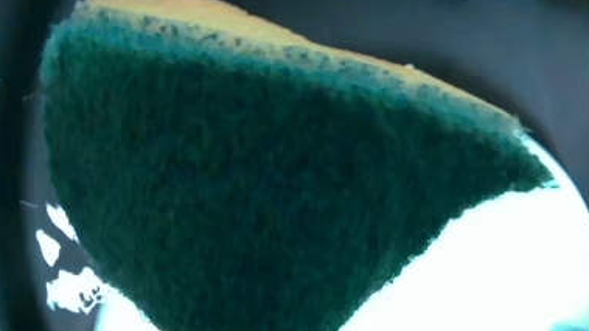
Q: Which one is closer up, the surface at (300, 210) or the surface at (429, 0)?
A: the surface at (300, 210)
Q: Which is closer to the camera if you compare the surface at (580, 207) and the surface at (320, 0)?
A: the surface at (320, 0)
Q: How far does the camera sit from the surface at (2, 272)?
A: 148 mm
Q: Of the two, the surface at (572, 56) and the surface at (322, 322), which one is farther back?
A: the surface at (572, 56)
